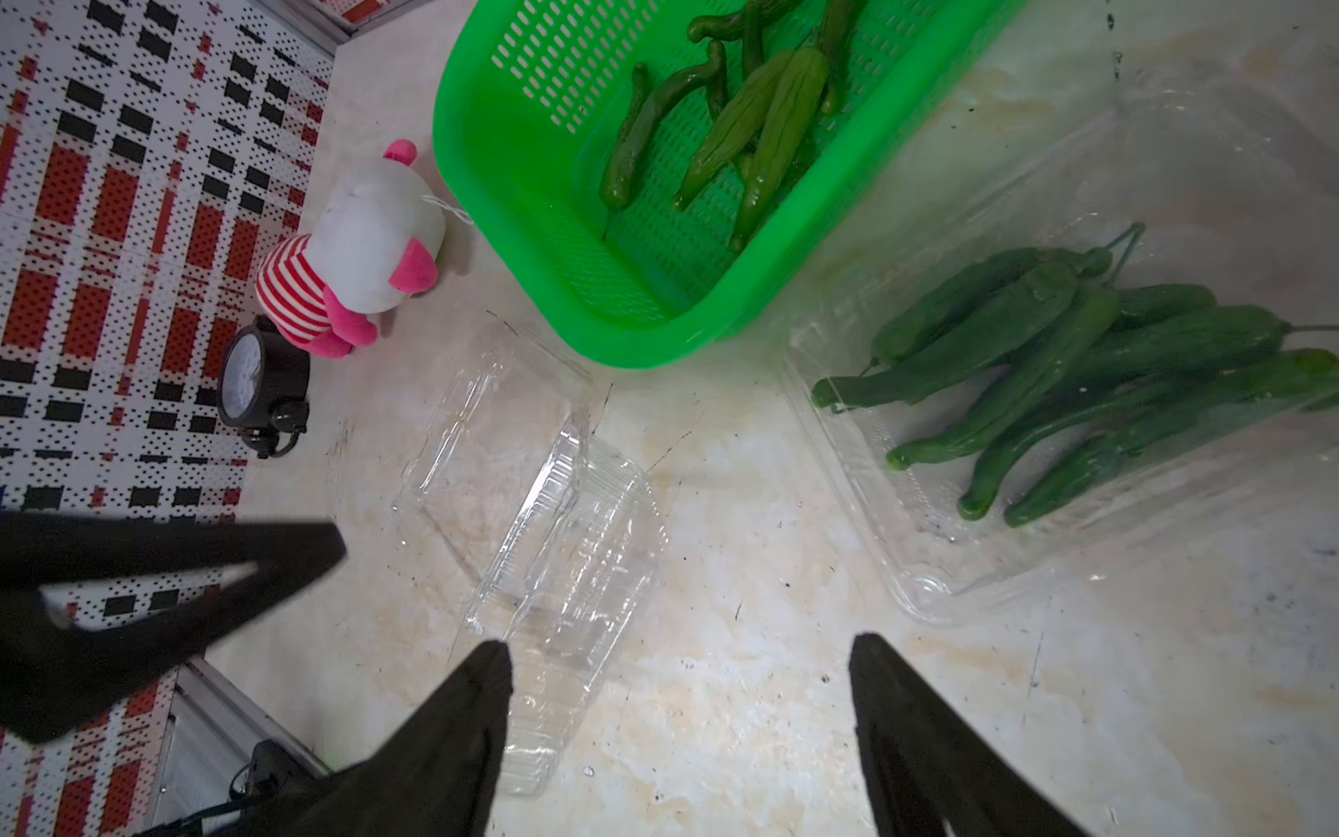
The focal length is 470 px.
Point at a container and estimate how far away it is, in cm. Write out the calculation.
Position in the image: (537, 507)
Endpoints: (465, 349), (593, 695)
Apparent size = sqrt((593 - 465)**2 + (695 - 349)**2) = 369 px
Real size ~ 27.1 cm
Distance = focal length * real size / apparent size = 470 * 27.1 / 369 = 34.5 cm
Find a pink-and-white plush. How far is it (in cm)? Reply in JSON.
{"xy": [337, 274], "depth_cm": 38.2}
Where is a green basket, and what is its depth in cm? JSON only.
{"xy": [667, 280], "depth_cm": 31.4}
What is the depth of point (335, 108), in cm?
58.7
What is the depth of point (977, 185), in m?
0.24
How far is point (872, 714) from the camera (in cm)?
8.6
